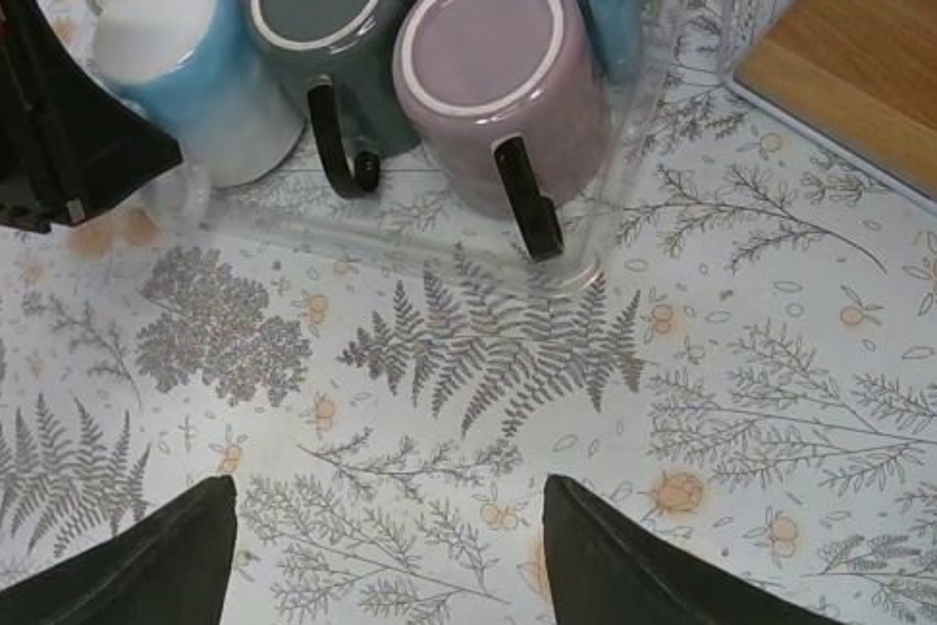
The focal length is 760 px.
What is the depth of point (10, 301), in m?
0.51
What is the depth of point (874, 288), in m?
0.33
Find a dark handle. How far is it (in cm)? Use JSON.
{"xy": [348, 184], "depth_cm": 38.0}
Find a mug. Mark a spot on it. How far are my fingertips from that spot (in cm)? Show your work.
Where the fingertips would meet: at (386, 492), depth ≈ 14.9 cm
Mug: at (176, 56), depth ≈ 36.3 cm
Forward = object depth − fingertip depth = 36.3 − 14.9 = 21.4 cm
Right of the fingertips ≈ -10.4 cm
Down from the fingertips ≈ -18.2 cm
Straight-line distance = √(forward² + right² + down²) = √(21.4² + (-10.4)² + (-18.2)²) = 30.0 cm
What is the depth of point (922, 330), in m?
0.32
